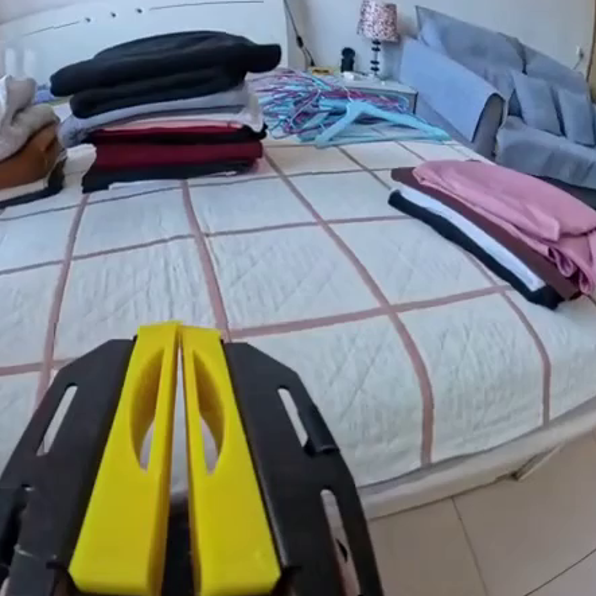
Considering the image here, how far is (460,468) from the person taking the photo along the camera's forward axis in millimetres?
401

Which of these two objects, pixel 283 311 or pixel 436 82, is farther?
pixel 436 82

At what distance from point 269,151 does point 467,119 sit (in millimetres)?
1450

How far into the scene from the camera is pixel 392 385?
1.196ft

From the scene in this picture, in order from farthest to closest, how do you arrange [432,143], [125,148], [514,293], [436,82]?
[436,82] → [432,143] → [125,148] → [514,293]

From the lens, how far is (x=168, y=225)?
51.3cm

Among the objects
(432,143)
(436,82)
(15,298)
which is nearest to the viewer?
(15,298)

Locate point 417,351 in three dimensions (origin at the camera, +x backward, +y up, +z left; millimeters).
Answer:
(-393, -51, -125)

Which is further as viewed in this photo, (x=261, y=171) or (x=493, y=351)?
(x=261, y=171)

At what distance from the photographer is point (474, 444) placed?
1.271 feet

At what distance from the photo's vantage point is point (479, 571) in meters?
0.715

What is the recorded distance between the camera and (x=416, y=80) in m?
2.075

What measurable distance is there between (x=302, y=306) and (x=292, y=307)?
0.011 metres

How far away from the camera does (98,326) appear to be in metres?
0.348

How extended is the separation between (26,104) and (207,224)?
523 millimetres

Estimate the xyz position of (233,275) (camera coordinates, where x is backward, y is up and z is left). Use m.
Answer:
(-0.440, 0.027, 0.073)

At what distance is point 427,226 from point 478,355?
0.259 m

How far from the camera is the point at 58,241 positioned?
1.567 ft

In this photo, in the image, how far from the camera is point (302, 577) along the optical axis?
55 millimetres

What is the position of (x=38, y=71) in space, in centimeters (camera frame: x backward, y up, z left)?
(-170.9, 143.1, 136.3)

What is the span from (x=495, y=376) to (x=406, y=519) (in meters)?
0.584

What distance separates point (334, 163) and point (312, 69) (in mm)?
1779

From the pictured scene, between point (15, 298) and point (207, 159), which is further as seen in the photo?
point (207, 159)
